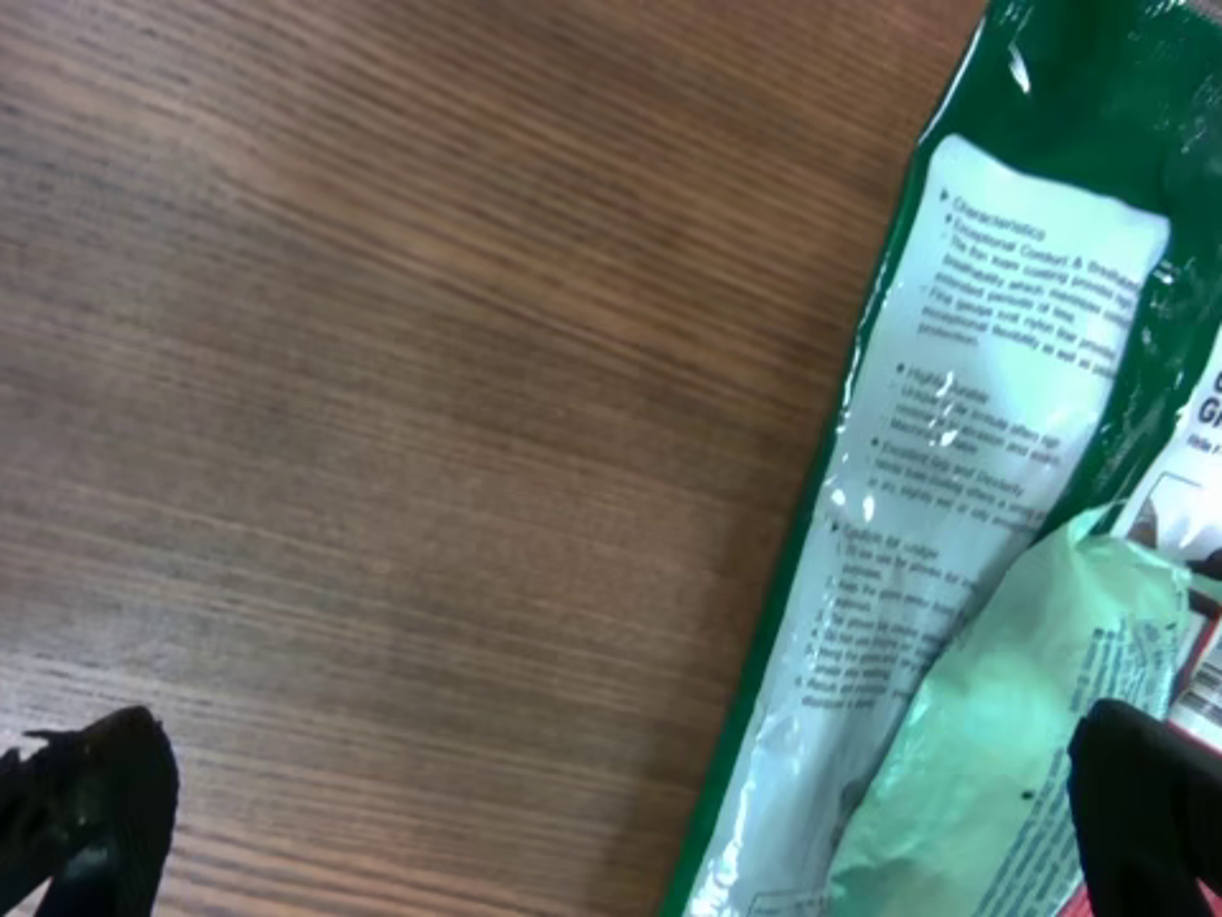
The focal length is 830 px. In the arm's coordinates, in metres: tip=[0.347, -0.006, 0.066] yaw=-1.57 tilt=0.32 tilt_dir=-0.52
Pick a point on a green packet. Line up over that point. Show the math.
Green packet: at (1151, 340)
Going straight down, the gripper lands at: (575, 555)
Gap right in the image ≈ 0.117 m
Gap up in the image ≈ 0.046 m
Image right, in the arm's axes = (cos(yaw), sin(yaw)) = (cos(-1.57), sin(-1.57)) = (0.001, -1.000)
Image up, in the arm's axes = (-sin(yaw), cos(yaw)) = (1.000, 0.001)
Move = gap right · image right + gap up · image up = 0.117 · (0.001, -1.000) + 0.046 · (1.000, 0.001) = (0.046, -0.117) m
New position = tip + move = (0.347, -0.006) + (0.046, -0.117) = (0.393, -0.123) m
Length of the move = √(0.046² + (-0.117)²) = 0.126 m
Lined up before the move (within 0.02 m)? 0.126 ≥ 0.02, so no
